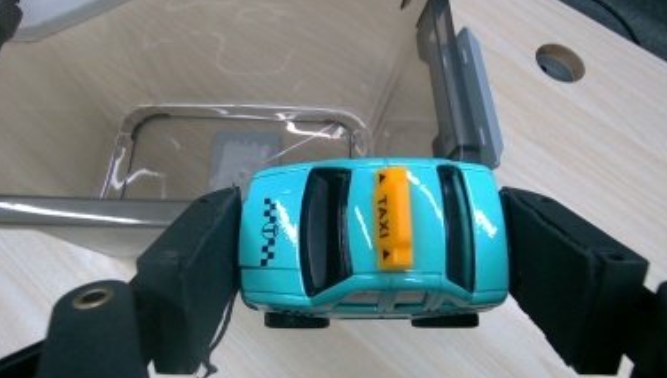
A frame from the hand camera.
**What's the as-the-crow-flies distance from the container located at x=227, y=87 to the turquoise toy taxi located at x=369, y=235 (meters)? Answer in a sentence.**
Taking depth into account, the container located at x=227, y=87 and the turquoise toy taxi located at x=369, y=235 are 0.278 meters apart.

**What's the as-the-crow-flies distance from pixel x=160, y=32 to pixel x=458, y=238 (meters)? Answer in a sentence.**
Taking depth into account, pixel x=160, y=32 and pixel x=458, y=238 are 0.350 meters apart.

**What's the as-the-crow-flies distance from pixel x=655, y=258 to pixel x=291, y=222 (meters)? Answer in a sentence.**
Taking depth into account, pixel x=655, y=258 and pixel x=291, y=222 are 0.337 meters apart.

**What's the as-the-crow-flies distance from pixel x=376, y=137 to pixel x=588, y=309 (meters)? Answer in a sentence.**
Taking depth into account, pixel x=376, y=137 and pixel x=588, y=309 are 0.253 meters apart.

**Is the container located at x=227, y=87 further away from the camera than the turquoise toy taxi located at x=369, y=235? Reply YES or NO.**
YES

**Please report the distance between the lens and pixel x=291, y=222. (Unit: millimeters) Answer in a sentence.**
Pixel x=291, y=222 lies at roughly 84 millimeters from the camera.

